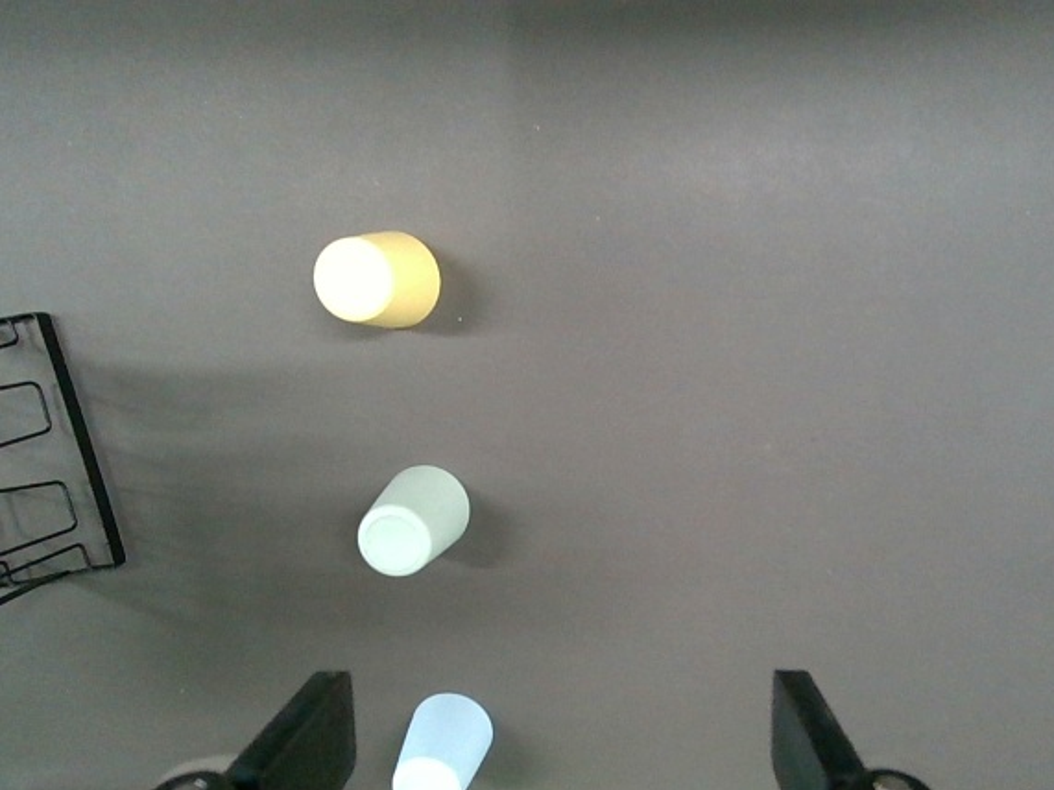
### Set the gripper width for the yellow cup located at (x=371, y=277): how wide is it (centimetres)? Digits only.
6

